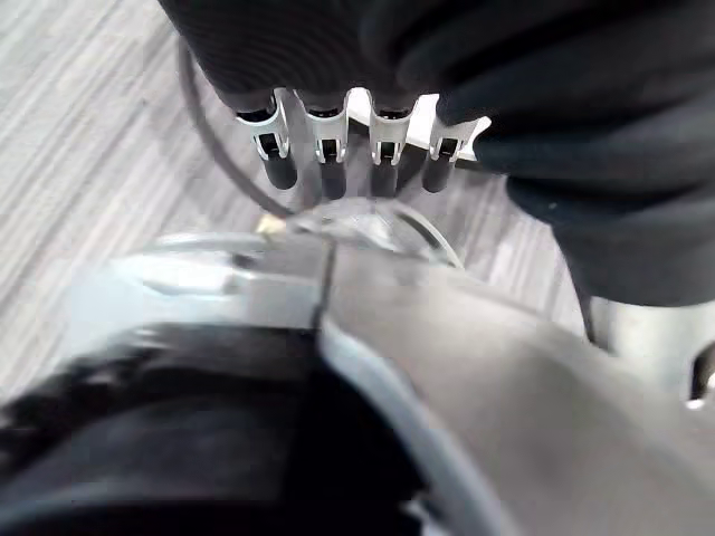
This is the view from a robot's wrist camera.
Seen from the camera, pixel column 99, row 45 lies at a depth of 22 inches.
Measured from the camera, pixel column 648, row 106 is 3 inches away.
Depth comparison of pixel column 178, row 101 and pixel column 215, row 36: the farther is pixel column 178, row 101.
In the real scene, pixel column 99, row 45 and pixel column 545, row 98 are separated by 30 inches, point to point.
The depth of pixel column 418, row 55 is 3 inches.
The vector from pixel column 215, row 36 to pixel column 178, row 101 has a length of 25 inches.
From the viewpoint of this photo, pixel column 545, row 98 is 3 inches away.
